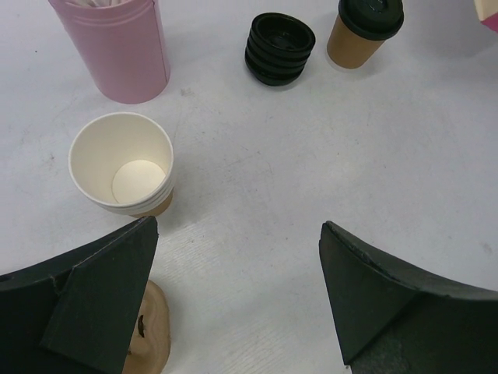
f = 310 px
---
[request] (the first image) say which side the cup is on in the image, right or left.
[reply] Right
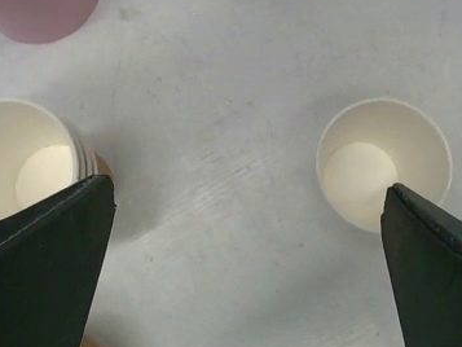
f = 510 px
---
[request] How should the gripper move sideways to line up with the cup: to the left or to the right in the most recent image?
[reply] Right
